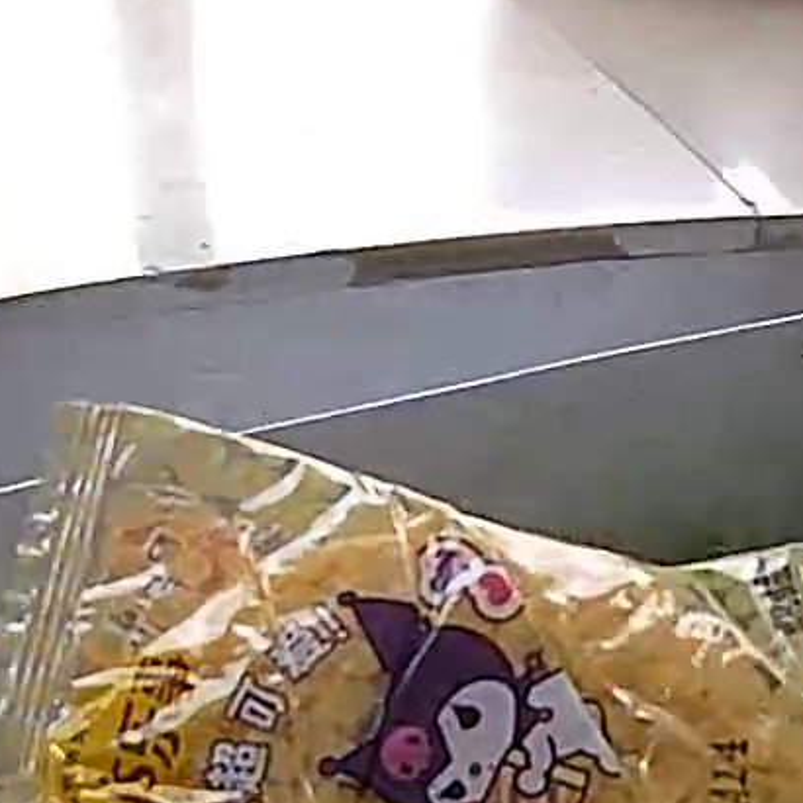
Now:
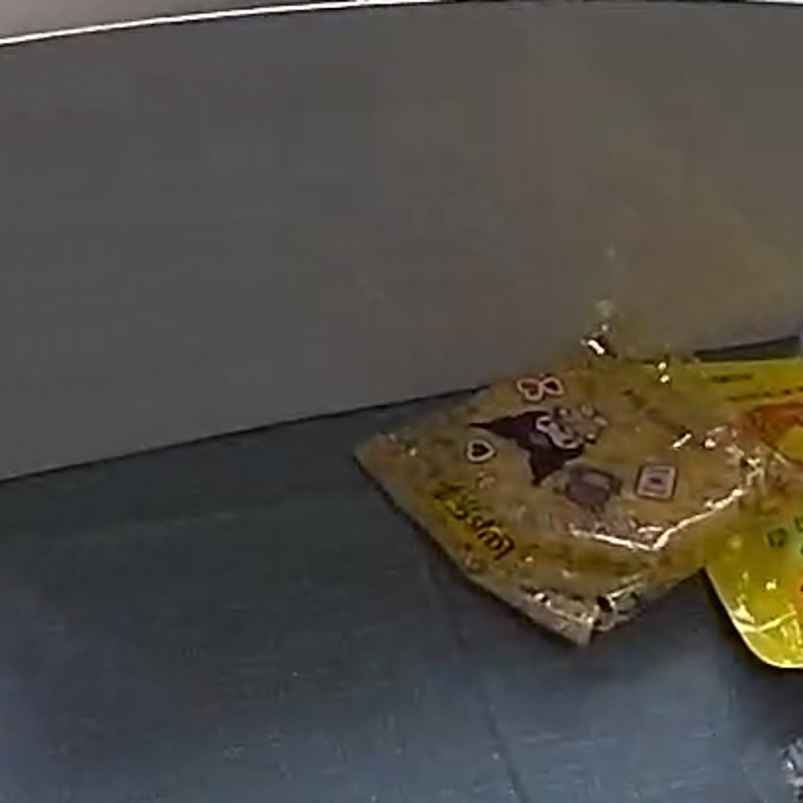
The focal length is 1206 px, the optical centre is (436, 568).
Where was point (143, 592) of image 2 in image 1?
out of view
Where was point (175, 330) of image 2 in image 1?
out of view
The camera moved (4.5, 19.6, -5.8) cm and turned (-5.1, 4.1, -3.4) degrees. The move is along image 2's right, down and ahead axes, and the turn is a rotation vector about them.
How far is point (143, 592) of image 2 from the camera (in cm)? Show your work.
Same point in image 1: out of view, so can't triangulate
Depth by eye ≈ 28.0 cm
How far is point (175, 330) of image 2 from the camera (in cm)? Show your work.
Same point in image 1: out of view, so can't triangulate
Depth by eye ≈ 28.6 cm
